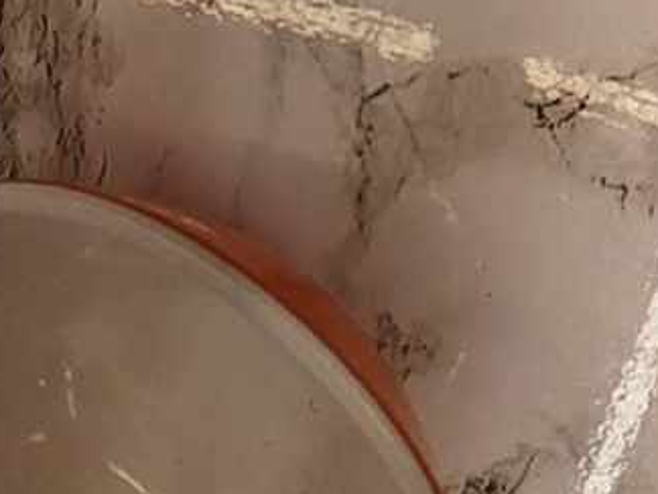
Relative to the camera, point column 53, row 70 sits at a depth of 14.5 centimetres.
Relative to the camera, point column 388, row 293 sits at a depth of 14.2 centimetres.
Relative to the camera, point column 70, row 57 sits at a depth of 14.3 centimetres.
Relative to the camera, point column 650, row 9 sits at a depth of 11.5 centimetres.
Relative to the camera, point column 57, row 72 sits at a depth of 14.5 centimetres.
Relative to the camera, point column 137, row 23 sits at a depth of 13.8 centimetres.
